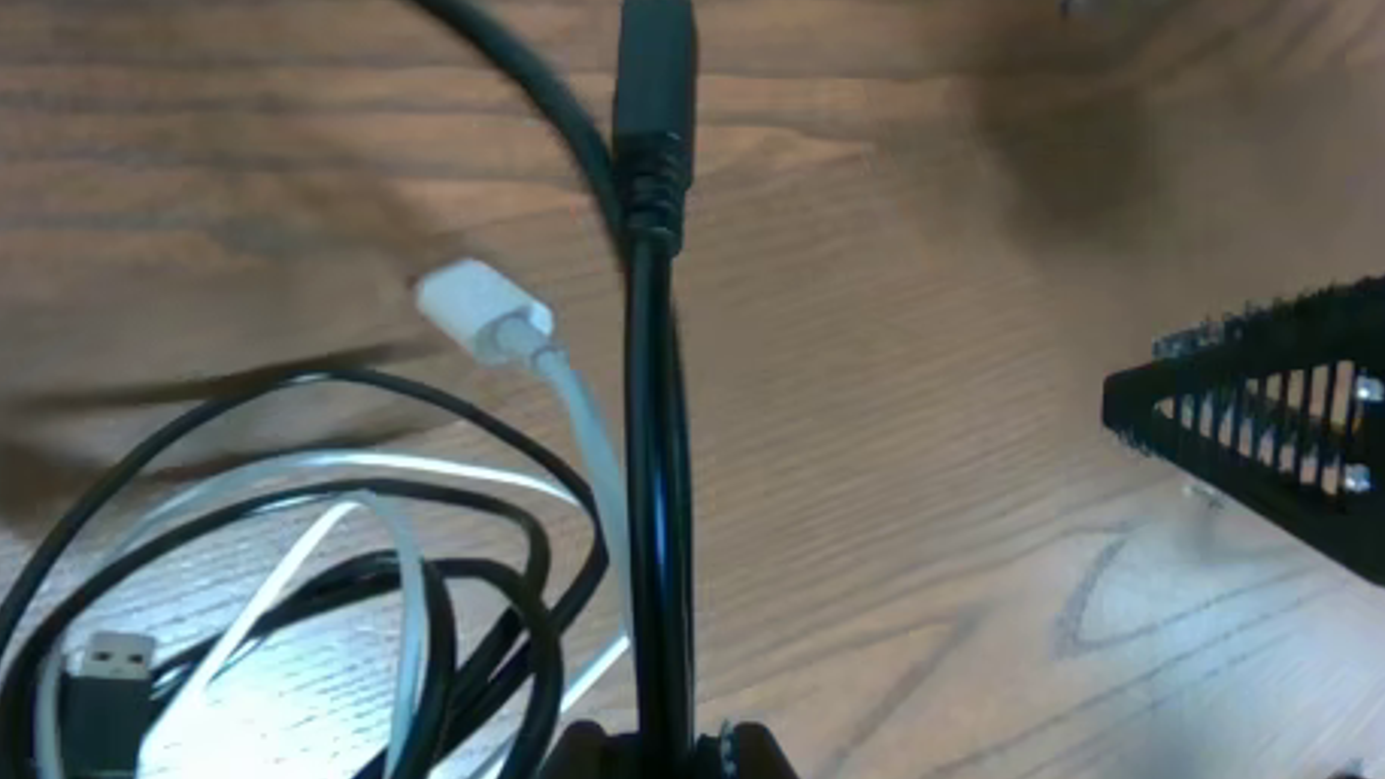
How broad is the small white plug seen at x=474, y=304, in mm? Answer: about 23 millimetres
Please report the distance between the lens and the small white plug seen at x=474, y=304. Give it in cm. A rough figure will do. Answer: about 27 centimetres
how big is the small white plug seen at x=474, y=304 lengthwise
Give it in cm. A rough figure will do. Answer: about 3 centimetres
